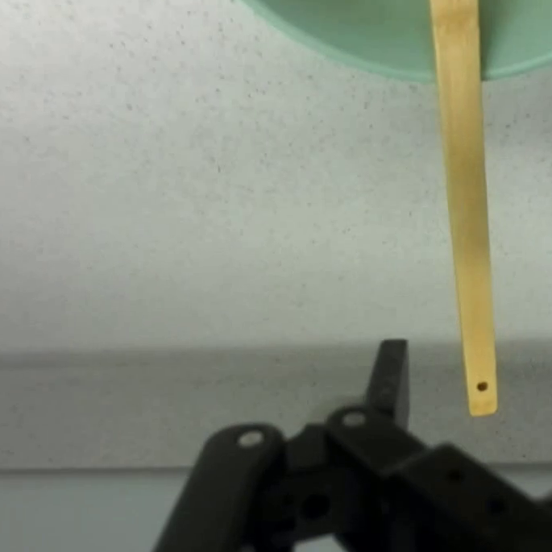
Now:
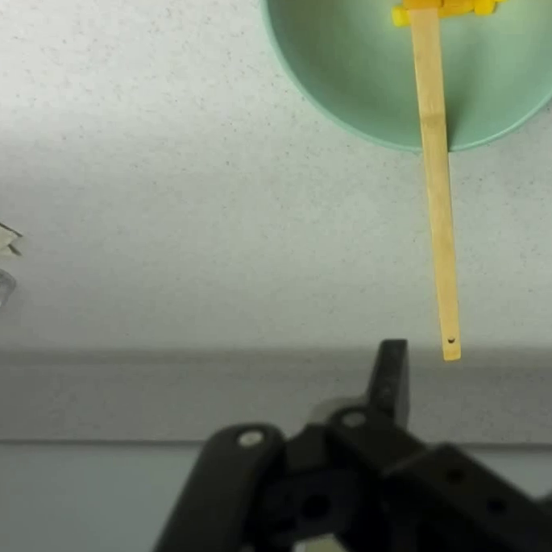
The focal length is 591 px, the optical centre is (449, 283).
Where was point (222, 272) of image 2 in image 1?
[149, 259]
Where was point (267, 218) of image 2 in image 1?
[201, 187]
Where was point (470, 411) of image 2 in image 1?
[482, 420]
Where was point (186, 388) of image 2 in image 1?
[124, 397]
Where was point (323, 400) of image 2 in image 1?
[297, 410]
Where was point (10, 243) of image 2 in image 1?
out of view
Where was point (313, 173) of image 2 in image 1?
[261, 120]
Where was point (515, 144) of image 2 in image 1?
out of view
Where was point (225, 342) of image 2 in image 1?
[168, 342]
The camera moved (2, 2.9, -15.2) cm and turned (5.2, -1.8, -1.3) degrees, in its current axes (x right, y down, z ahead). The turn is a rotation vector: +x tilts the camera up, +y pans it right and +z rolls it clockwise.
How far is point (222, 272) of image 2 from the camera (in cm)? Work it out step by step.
Match in image 1: (149, 259)
Lens distortion: small
Corrected for the turn = (149, 259) rotated by (-5.2, 1.8, 1.3) degrees = (172, 306)
Parallax in x = 172 - 222 = -50 px
Pixels from centre = 172 - 449 = -277 px
Depth = (focal length * move right - pixels from centre * move ahead) / parallax = (591 * 2 - (-277) * (-15.2)) / (-50) = (1182 - 4210.4) / (-50) = -3028.4 / (-50) = 60.6 cm
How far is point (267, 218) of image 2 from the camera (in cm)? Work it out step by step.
Match in image 1: (201, 187)
Lens distortion: small
Corrected for the turn = (201, 187) rotated by (-5.2, 1.8, 1.3) degrees = (227, 237)
Parallax in x = 227 - 267 = -40 px
Pixels from centre = 227 - 449 = -222 px
Depth = (focal length * move right - pixels from centre * move ahead) / parallax = (591 * 2 - (-222) * (-15.2)) / (-40) = (1182 - 3374.4) / (-40) = -2192.4 / (-40) = 54.8 cm
